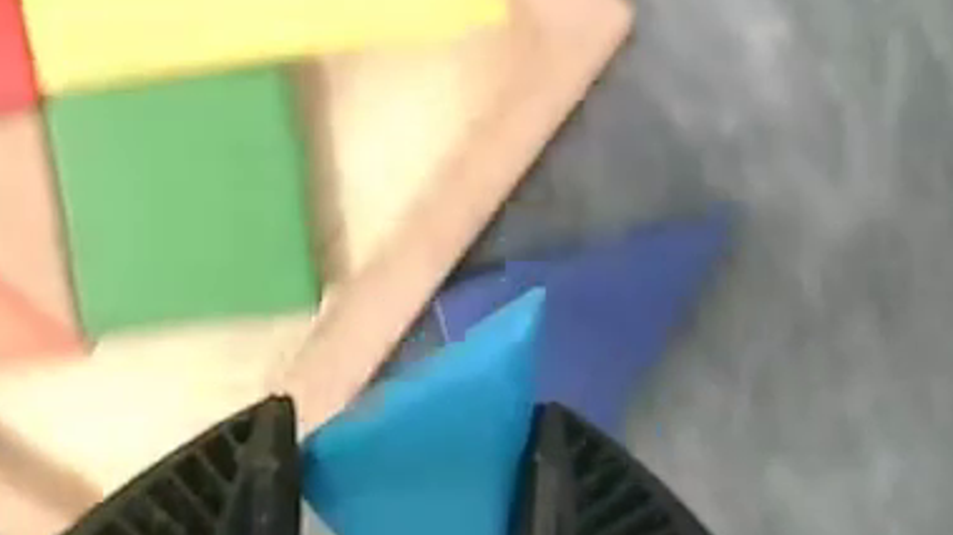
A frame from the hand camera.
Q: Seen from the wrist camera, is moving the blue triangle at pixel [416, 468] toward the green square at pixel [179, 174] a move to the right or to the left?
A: left
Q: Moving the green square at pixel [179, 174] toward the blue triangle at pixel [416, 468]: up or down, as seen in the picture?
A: down
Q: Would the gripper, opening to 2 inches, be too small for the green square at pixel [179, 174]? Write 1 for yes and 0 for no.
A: 0
